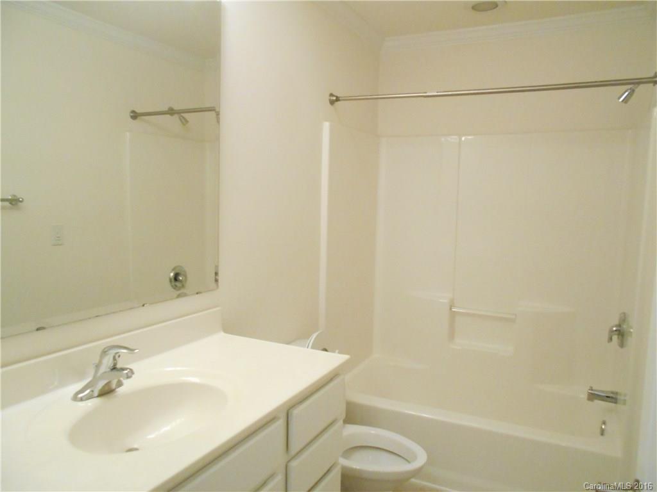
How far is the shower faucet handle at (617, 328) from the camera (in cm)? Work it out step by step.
Opposite edges: (626, 313), (617, 344)
Actual size ≈ 16.4 cm
Size in pixels = sqrt((626 - 617)^2 + (344 - 313)^2) = 32 px
Focal length ≈ 490 px
Distance from the camera = focal length * actual size / size in pixels = 490 * 16.4 / 32 = 251.1 cm
